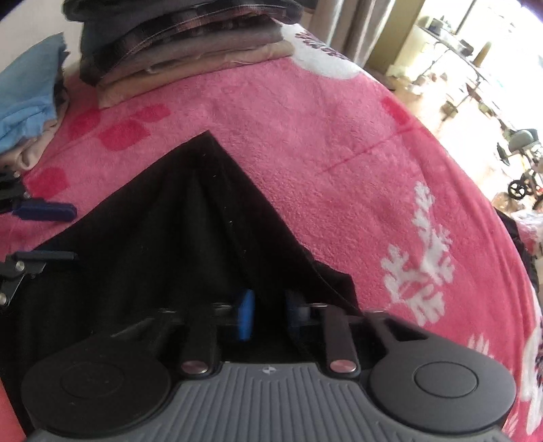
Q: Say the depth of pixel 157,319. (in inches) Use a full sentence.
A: Seen from the camera, pixel 157,319 lies at a depth of 3.1 inches.
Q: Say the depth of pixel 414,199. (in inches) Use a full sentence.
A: Seen from the camera, pixel 414,199 lies at a depth of 8.0 inches.
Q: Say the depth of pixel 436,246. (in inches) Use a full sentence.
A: Seen from the camera, pixel 436,246 lies at a depth of 7.4 inches.
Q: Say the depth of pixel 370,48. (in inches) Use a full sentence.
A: Seen from the camera, pixel 370,48 lies at a depth of 39.5 inches.
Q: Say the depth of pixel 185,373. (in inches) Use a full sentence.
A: Seen from the camera, pixel 185,373 lies at a depth of 2.1 inches.
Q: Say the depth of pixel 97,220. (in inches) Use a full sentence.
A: Seen from the camera, pixel 97,220 lies at a depth of 5.9 inches.
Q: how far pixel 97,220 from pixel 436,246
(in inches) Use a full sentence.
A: Measured in 3D, the distance from pixel 97,220 to pixel 436,246 is 10.6 inches.
